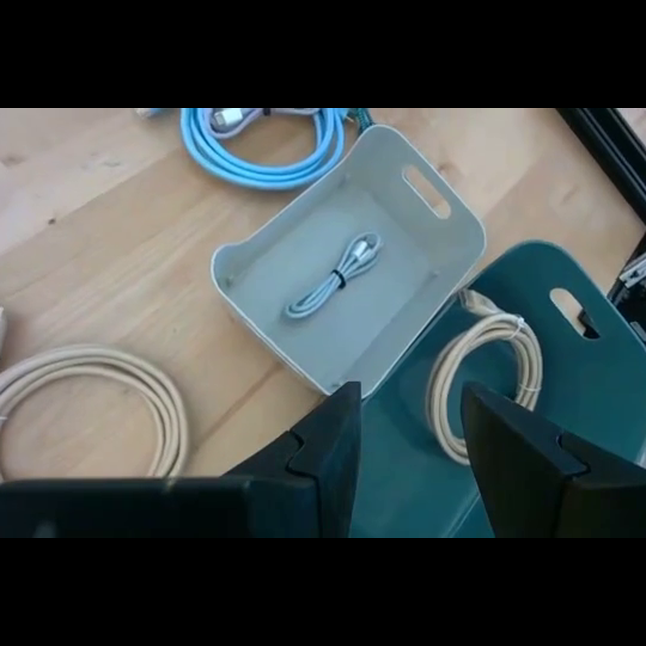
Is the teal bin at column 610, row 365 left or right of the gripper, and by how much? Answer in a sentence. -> Taken left-right from the claw, the teal bin at column 610, row 365 is located 19.9 centimeters to the right.
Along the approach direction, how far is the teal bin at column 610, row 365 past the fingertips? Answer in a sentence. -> Projected onto the approach axis, the distance from the fingertips to the teal bin at column 610, row 365 comes to 21.4 centimeters.
